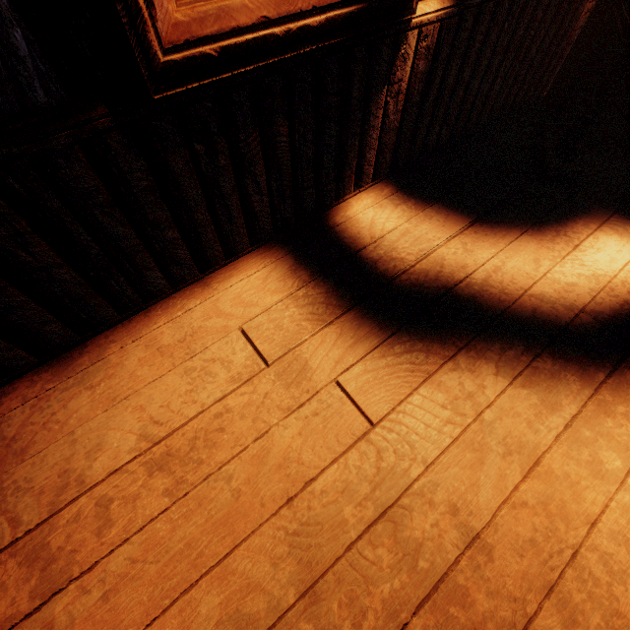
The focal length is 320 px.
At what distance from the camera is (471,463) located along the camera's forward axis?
1217 mm

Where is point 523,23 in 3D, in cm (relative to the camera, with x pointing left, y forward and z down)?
(-128, 194, -180)

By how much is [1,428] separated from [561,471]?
2.23 meters

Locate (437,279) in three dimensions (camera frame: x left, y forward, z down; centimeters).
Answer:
(-66, 169, -19)

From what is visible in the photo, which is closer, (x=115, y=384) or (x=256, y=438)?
(x=256, y=438)

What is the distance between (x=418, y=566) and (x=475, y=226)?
173cm

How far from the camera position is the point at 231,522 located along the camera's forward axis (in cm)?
112

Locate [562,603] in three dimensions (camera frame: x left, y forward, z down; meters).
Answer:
(-0.79, 1.00, 0.92)

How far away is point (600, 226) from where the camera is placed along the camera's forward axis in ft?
6.23

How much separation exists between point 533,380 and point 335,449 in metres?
0.93

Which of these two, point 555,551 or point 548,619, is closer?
point 548,619

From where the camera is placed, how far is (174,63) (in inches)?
37.5

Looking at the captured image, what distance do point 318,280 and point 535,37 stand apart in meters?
2.27

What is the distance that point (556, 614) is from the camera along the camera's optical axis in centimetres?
99

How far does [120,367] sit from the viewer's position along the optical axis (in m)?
1.43

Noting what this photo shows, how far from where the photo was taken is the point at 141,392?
4.48 feet

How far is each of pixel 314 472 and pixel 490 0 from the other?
246 centimetres

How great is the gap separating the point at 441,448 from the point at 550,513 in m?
0.41

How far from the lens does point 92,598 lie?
3.31ft

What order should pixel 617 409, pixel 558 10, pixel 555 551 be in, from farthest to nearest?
pixel 558 10
pixel 617 409
pixel 555 551

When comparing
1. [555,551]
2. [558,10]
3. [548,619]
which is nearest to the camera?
[548,619]

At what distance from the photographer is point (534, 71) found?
7.93 feet
